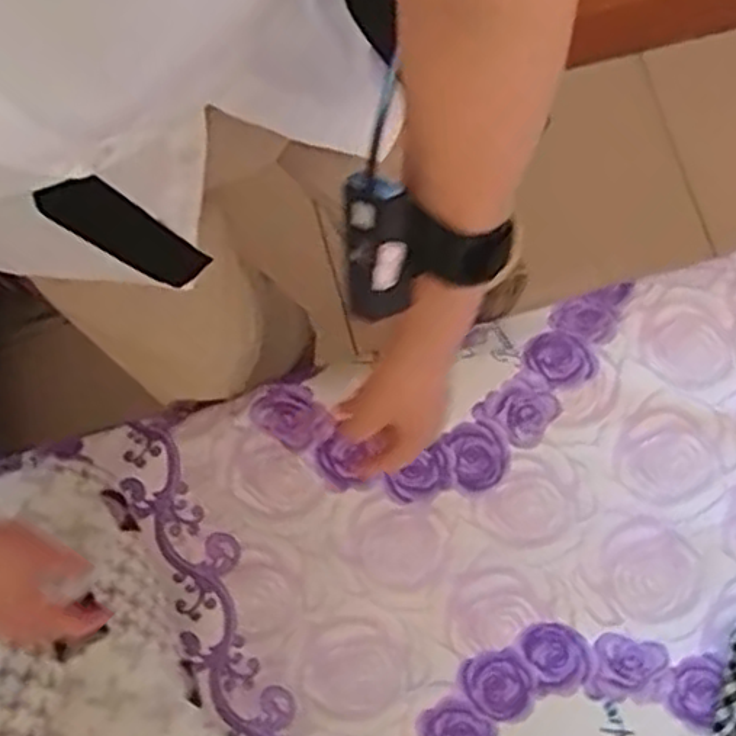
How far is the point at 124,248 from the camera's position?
55.0 centimetres

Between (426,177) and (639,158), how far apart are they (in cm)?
101.8

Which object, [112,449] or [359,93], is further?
[112,449]

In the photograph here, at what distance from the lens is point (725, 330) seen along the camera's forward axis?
2.728 ft

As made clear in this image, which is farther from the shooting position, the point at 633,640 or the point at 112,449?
the point at 112,449

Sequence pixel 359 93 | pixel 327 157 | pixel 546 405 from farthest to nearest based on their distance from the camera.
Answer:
1. pixel 546 405
2. pixel 327 157
3. pixel 359 93

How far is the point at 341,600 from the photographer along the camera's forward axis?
0.797 meters

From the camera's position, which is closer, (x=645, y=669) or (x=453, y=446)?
(x=645, y=669)

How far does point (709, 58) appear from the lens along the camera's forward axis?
2170 mm

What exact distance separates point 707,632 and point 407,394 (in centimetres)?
40.3

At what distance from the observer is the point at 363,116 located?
1.986 feet

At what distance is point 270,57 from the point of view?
1.535ft

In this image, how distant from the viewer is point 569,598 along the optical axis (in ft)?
2.544

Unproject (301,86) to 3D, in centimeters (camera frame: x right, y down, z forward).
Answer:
(-3.3, -14.9, 49.6)

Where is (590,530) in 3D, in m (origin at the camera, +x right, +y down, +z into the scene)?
(0.217, 0.158, 0.793)

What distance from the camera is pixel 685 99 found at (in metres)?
2.227

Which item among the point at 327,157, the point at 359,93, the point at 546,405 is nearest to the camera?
the point at 359,93

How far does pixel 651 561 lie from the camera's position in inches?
30.42

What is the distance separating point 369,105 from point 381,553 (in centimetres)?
40.8

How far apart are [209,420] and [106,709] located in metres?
0.303

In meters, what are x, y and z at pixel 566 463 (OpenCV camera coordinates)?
(0.198, 0.095, 0.817)

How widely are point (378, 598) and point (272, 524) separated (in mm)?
130

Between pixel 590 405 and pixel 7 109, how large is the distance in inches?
25.91
